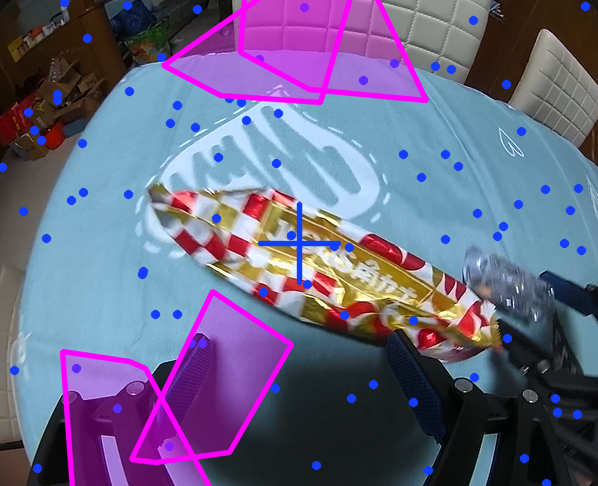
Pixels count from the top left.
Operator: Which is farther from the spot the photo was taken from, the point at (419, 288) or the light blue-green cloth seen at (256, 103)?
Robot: The light blue-green cloth seen at (256, 103)
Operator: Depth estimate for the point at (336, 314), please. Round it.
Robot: Around 12 centimeters
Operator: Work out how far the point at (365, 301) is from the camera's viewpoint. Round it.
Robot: Around 12 centimeters
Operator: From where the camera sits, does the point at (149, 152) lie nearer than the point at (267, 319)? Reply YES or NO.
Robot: NO
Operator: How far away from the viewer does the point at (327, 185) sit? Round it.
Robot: Around 16 centimeters
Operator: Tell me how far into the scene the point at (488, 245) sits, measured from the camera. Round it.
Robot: Around 16 centimeters
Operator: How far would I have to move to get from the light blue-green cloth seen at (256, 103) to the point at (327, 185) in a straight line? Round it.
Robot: Around 10 centimeters
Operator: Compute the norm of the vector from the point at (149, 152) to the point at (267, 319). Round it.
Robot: Around 16 centimeters
